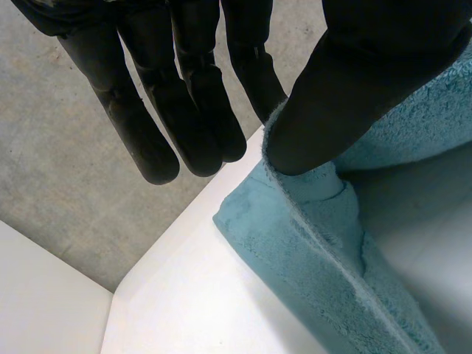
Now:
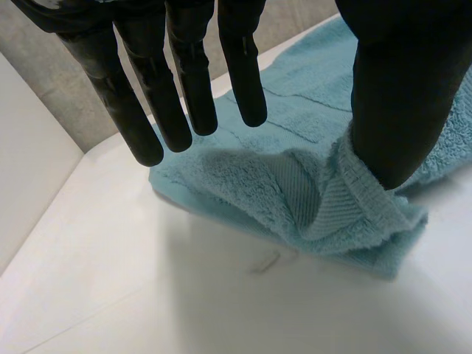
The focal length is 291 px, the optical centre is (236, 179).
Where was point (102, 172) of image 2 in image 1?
[137, 319]
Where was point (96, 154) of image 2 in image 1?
[127, 294]
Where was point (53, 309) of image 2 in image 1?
out of view
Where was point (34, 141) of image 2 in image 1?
[66, 306]
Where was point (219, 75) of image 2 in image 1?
[212, 177]
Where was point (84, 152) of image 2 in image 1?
[112, 292]
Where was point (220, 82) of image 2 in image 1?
[215, 184]
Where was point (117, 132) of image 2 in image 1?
[137, 261]
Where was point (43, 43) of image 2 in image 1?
[53, 210]
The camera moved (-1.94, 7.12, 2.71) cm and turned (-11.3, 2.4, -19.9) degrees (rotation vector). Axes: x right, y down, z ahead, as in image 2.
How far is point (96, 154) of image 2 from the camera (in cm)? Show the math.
Same point in image 1: (127, 294)
Lens distortion: small
Corrected for the turn = (127, 294) rotated by (11.3, -2.4, 19.9) degrees = (96, 190)
Shift in y = 190 - 154 = 36 px
Pixels from centre = 190 - 179 = 11 px
Depth = (focal length * move down - pixels from centre * move ahead) / shift = (291 * 7.12 - 11 * 2.71) / 36 = (2071.92 - 29.81) / 36 = 2042.11 / 36 = 56.7 cm
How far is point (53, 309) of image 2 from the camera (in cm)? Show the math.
Same point in image 1: out of view, so can't triangulate
Depth by eye ~ 21.0 cm
